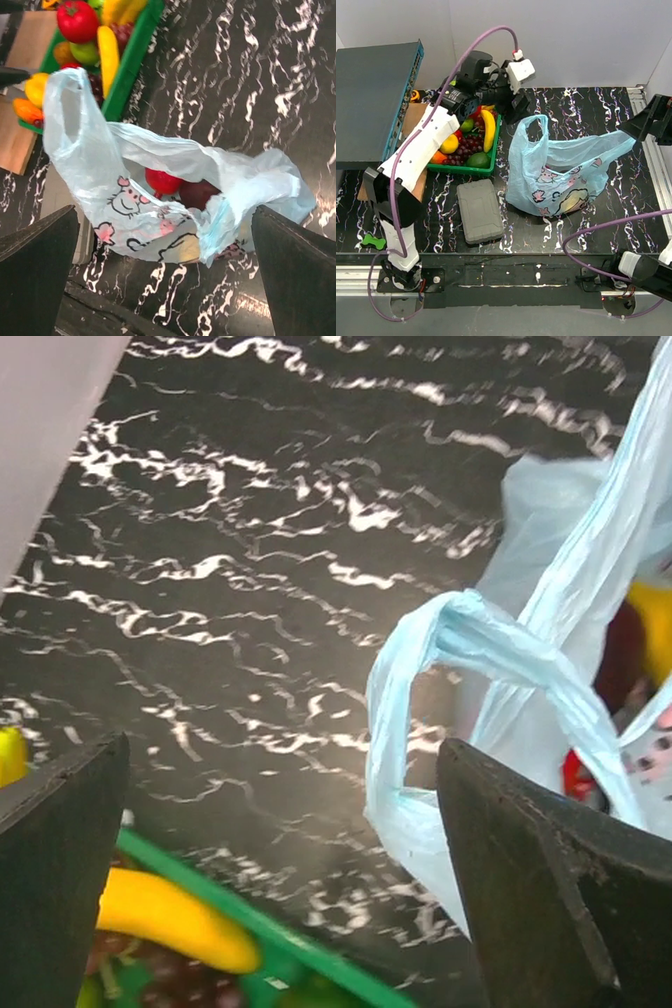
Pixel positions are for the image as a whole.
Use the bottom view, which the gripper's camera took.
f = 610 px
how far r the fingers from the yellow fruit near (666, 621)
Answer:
about 34.7 cm
